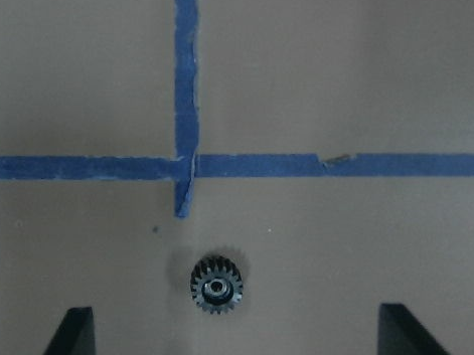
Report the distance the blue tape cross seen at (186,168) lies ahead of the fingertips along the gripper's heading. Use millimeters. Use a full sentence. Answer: Depth-wise, along the approach, the blue tape cross seen at (186,168) lies in front of the fingers by 40 mm.
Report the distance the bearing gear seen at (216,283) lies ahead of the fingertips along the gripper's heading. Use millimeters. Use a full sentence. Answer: Depth-wise, along the approach, the bearing gear seen at (216,283) lies in front of the fingers by 38 mm.
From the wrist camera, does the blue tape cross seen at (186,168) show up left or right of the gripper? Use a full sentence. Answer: To line up with the blue tape cross seen at (186,168), the gripper must shift left.
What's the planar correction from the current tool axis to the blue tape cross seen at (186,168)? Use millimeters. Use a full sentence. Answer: Aligning the claw with the blue tape cross seen at (186,168) in the gripper's own frame takes 17 mm left and 45 mm up.
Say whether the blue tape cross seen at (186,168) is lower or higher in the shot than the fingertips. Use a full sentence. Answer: In the shot, the blue tape cross seen at (186,168) appears higher than the fingertips.
